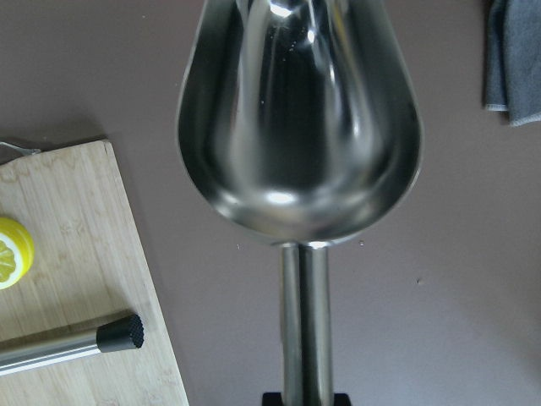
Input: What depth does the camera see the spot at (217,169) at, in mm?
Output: Roughly 131 mm.
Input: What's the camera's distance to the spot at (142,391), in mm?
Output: That's 399 mm.
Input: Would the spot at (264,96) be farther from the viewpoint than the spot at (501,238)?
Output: no
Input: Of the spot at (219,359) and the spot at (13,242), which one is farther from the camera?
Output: The more distant is the spot at (219,359).
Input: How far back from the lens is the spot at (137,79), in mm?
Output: 356 mm, roughly.
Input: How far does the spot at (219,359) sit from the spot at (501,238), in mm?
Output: 324 mm or so.
